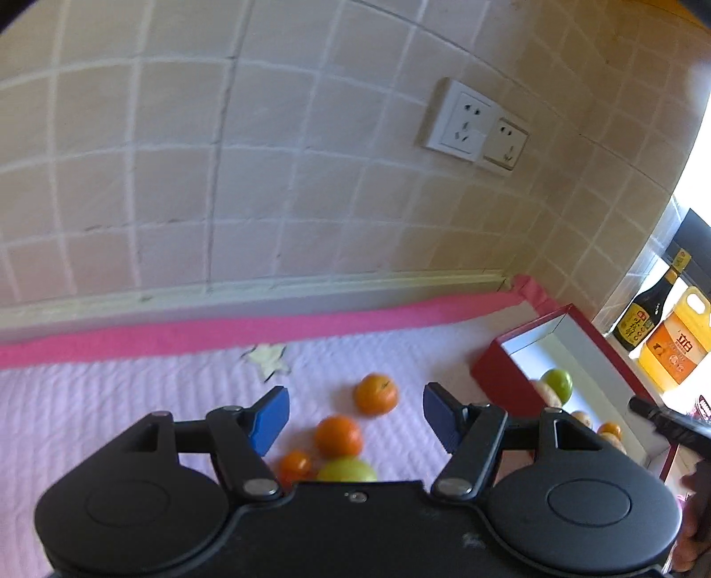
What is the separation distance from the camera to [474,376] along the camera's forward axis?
15.14 inches

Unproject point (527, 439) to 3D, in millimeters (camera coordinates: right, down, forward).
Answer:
(52, 40, 86)

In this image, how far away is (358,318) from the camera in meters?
0.405

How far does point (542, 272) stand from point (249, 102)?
0.534 m

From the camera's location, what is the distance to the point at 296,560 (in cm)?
4.2

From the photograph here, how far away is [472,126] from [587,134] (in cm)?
27.8

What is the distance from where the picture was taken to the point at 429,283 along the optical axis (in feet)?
1.606

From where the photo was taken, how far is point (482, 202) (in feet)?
1.427

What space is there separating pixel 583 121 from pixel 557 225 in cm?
19.7

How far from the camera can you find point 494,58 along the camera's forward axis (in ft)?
0.891

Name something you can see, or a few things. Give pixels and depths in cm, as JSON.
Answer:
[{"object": "pink mat", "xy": [111, 400], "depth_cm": 21.9}, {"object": "green fruit", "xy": [347, 470], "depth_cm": 22.5}, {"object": "red box", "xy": [502, 371], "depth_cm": 34.5}]

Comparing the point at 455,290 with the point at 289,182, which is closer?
the point at 289,182

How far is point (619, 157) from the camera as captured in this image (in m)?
0.360

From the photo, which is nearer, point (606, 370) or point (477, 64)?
point (477, 64)

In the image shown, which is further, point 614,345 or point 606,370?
point 614,345

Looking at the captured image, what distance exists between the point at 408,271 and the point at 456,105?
0.789 ft

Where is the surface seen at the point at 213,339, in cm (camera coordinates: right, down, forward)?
(-14.1, 3.0, 30.9)

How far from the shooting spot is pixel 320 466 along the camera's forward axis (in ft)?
0.830
